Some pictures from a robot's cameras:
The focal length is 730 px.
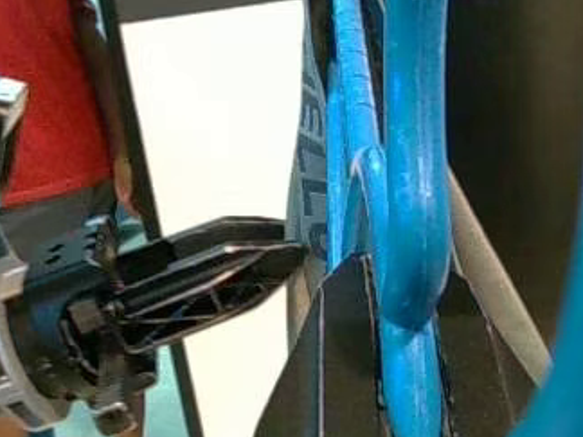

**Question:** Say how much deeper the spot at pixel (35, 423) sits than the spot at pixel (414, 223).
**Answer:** 20.6 centimeters

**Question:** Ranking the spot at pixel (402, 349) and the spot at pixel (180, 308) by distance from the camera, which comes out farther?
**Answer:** the spot at pixel (180, 308)

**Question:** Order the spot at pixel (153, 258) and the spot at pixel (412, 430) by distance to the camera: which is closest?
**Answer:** the spot at pixel (412, 430)

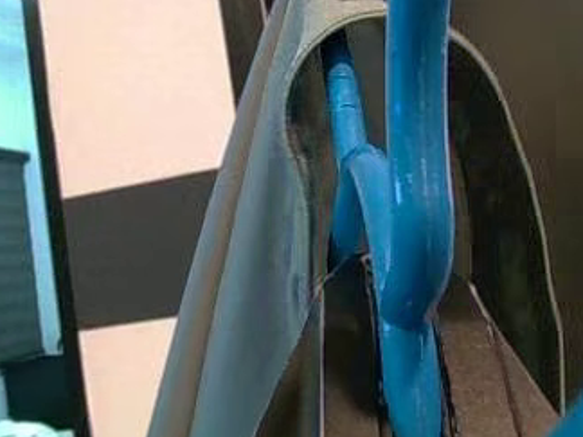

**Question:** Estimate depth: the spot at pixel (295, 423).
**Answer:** 7.3 centimeters

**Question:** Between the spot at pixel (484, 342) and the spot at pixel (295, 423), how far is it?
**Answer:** 2.1 centimeters

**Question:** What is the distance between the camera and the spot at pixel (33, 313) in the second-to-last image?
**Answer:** 26.3 centimeters

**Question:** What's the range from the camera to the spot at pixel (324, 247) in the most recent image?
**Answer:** 12.8 centimeters

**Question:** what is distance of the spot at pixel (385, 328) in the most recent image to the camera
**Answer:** 7.6 centimeters

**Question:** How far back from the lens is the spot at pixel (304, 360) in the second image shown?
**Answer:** 7.8 centimeters

